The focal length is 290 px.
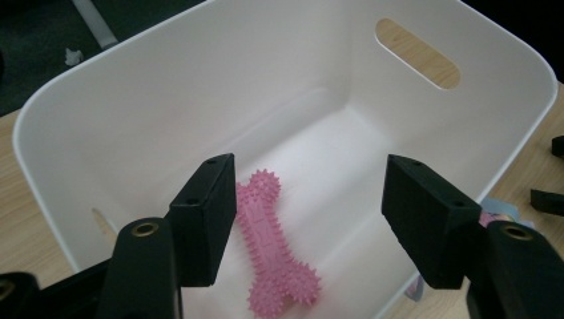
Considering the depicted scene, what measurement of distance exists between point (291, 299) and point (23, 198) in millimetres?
258

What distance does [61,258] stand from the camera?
242 mm

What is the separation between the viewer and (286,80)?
0.944 feet

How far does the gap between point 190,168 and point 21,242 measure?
15.4 cm

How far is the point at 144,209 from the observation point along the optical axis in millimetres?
243

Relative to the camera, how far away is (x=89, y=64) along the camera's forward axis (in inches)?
5.87

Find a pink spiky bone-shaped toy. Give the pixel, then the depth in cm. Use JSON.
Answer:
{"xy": [273, 243], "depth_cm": 23.2}

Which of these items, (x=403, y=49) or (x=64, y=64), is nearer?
(x=403, y=49)

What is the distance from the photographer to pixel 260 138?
297mm

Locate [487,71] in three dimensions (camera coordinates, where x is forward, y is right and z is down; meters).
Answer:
(0.198, 0.144, -0.061)

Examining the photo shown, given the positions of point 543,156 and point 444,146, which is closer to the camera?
point 444,146

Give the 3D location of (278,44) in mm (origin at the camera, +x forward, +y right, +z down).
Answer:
(247, -2, -98)

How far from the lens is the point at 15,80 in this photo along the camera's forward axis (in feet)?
3.489

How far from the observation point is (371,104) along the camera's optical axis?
30.4 centimetres

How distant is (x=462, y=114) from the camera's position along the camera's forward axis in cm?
23.0

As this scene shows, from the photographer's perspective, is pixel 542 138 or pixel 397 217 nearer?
pixel 397 217

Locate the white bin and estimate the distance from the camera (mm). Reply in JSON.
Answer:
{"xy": [152, 100], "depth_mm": 195}

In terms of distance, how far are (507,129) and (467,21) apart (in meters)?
0.076

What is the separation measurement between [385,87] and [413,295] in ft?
0.621
